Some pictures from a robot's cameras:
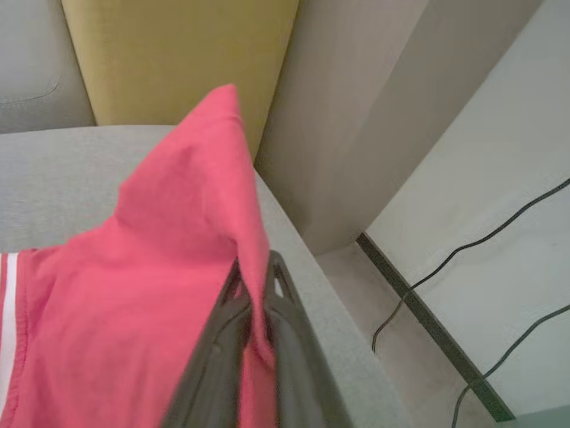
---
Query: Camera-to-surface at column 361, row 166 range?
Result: About 530 mm.
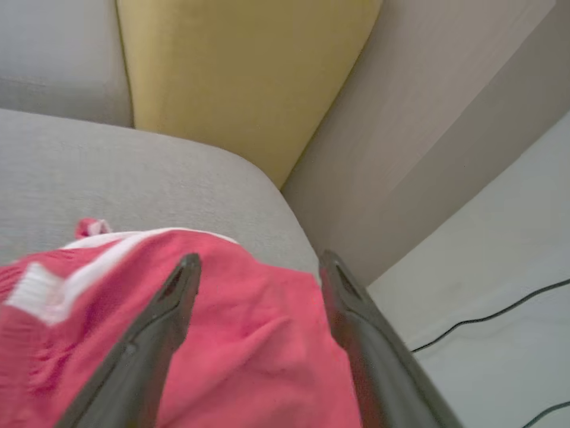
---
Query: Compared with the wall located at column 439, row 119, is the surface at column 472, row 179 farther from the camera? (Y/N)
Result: Y
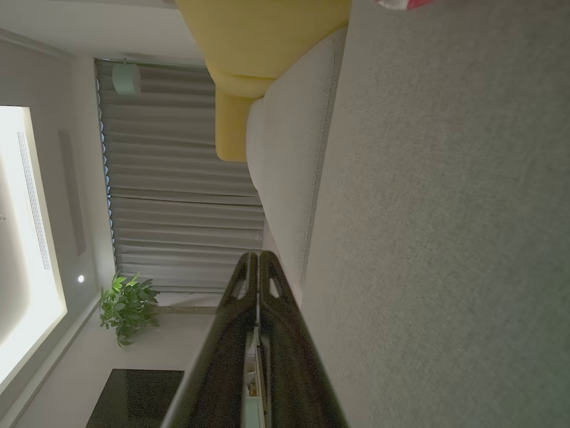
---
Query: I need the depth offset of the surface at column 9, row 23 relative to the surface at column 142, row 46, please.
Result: About -649 mm.
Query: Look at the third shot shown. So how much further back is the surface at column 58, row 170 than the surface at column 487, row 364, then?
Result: My estimate is 2802 mm.
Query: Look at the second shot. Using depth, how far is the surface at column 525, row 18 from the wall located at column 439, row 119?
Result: About 129 mm.
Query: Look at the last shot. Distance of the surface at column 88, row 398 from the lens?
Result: It's roughly 2374 mm from the lens.
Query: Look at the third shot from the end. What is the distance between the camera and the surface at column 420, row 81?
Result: Close to 446 mm.
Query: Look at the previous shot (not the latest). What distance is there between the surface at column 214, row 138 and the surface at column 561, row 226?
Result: It's about 574 mm.
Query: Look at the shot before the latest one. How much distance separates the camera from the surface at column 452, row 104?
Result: Estimated at 410 mm.
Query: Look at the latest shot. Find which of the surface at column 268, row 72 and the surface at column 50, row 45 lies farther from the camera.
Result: The surface at column 50, row 45, I'd say.
